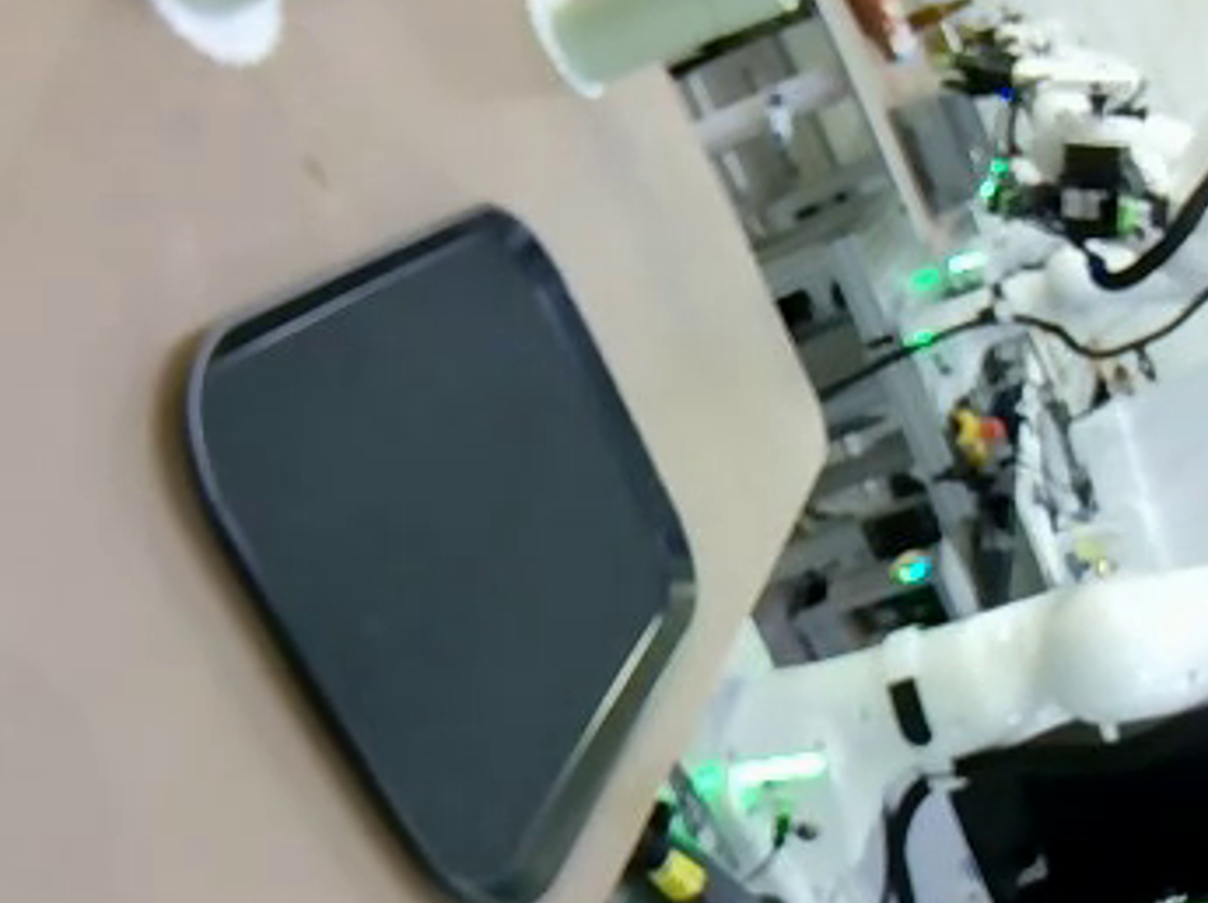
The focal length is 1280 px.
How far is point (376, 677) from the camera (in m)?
0.484
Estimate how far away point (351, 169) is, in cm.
57.9
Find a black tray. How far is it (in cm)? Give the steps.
Position in the image: (446, 519)
Edges: (327, 281), (591, 810)
Span in the image = √((591 - 327)² + (810 - 281)²) = 591 px
Physical span ≈ 26.4 cm
Depth = focal length · physical span / span in the image = 1280 · 26.4 / 591 = 57.2 cm
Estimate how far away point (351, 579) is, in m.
0.492
